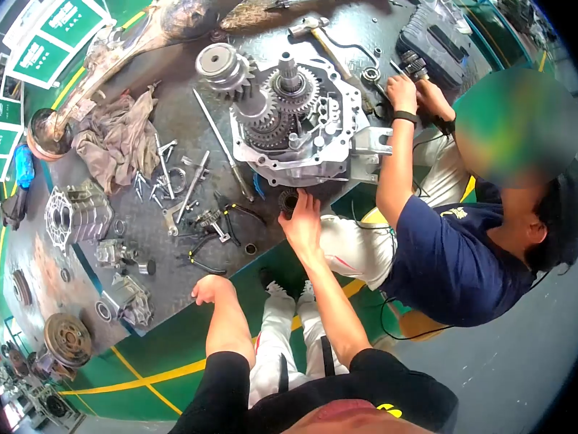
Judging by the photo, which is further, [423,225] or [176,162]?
[176,162]

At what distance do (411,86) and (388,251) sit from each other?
20.12 inches

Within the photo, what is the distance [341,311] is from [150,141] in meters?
0.70

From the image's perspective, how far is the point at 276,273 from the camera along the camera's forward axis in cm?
128.8

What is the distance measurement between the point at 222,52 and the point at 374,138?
0.30 metres

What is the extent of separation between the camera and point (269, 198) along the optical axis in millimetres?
602

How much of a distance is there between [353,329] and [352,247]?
0.23 meters

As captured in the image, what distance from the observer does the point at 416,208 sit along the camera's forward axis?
1.402 feet

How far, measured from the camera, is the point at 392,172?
1.498 ft

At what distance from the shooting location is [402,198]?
0.43 m

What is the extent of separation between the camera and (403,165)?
45.1 cm

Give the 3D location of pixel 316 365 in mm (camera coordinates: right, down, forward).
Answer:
(105, 503, 631)

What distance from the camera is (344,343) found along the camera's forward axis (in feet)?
1.32

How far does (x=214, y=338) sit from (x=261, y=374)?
38.5cm

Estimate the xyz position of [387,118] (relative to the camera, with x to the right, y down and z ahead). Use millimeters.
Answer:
(306, -295, 582)

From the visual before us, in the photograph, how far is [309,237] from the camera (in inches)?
19.60

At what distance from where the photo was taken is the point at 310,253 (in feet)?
1.60

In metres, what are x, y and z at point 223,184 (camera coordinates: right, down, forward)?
(-0.179, -0.090, 0.591)

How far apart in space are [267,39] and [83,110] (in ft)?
2.23

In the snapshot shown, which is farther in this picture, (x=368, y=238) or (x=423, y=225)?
(x=368, y=238)
